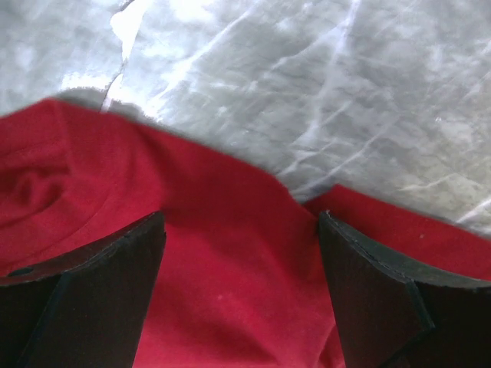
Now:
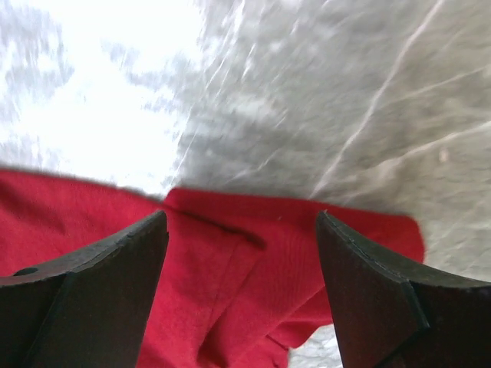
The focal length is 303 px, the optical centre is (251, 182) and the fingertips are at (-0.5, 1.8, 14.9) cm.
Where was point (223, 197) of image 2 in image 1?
[380, 204]
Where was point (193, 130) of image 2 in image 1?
[391, 135]
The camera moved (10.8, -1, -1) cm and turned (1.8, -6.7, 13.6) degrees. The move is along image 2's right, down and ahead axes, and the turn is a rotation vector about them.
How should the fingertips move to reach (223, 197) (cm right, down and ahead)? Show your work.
Match in image 1: (380, 204)
Lens distortion: small
Corrected for the turn = (380, 204) rotated by (-1.8, 6.7, -13.6) degrees = (427, 178)
Shift in x = 427 - 223 = 204 px
Pixels from centre = 427 - 251 = 176 px
Depth = (focal length * move right - pixels from centre * move ahead) / shift = (303 * 10.8 - 176 * (-1)) / 204 = (3272.4 - (-176)) / 204 = 3448.4 / 204 = 16.9 cm
Right of the camera = (x - centre x) * depth / focal length = (223 - 251) * 16.9 / 303 = -1.6 cm
Down from the camera = (y - centre y) * depth / focal length = (197 - 182) * 16.9 / 303 = 0.8 cm
From the fingertips = (right, down, depth) - fingertips = (-1.6, 0.8, 16.9) - (-0.5, 1.8, 14.9) = (-1.1, -1.0, 2.0) cm
Between the fingers? no
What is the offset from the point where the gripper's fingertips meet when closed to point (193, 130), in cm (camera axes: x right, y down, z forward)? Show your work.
Match in image 1: (391, 135)
Lens distortion: small
Corrected for the turn = (391, 135) rotated by (-1.8, 6.7, -13.6) degrees = (420, 104)
Shift in x = 420 - 193 = 227 px
Pixels from centre = 420 - 251 = 169 px
Depth = (focal length * move right - pixels from centre * move ahead) / shift = (303 * 10.8 - 169 * (-1)) / 227 = (3272.4 - (-169)) / 227 = 3441.4 / 227 = 15.2 cm
Right of the camera = (x - centre x) * depth / focal length = (193 - 251) * 15.2 / 303 = -2.9 cm
Down from the camera = (y - centre y) * depth / focal length = (130 - 182) * 15.2 / 303 = -2.6 cm
From the fingertips = (right, down, depth) - fingertips = (-2.9, -2.6, 15.2) - (-0.5, 1.8, 14.9) = (-2.4, -4.4, 0.3) cm
Between the fingers? no
